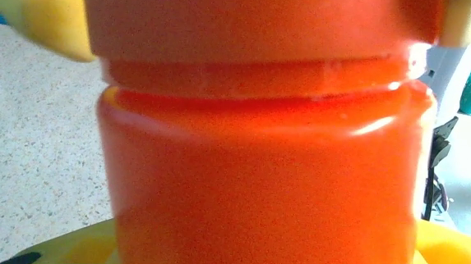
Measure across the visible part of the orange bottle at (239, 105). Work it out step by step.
Physical span ≈ 5.7 cm
Edge pixels: (99, 105), (433, 105)
Apparent span = 433 - 99 = 334 px
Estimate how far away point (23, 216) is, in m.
0.315
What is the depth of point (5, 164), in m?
0.357
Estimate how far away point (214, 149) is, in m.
0.045
